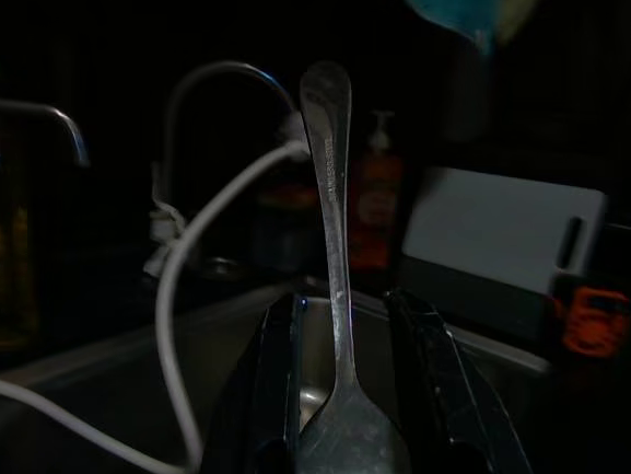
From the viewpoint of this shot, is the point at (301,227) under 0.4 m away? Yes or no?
No.
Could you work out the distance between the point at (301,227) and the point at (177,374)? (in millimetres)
407
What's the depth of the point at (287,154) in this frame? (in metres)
0.516
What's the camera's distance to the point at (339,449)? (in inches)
3.3
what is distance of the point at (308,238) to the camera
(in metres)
0.772
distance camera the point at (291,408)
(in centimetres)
6.8
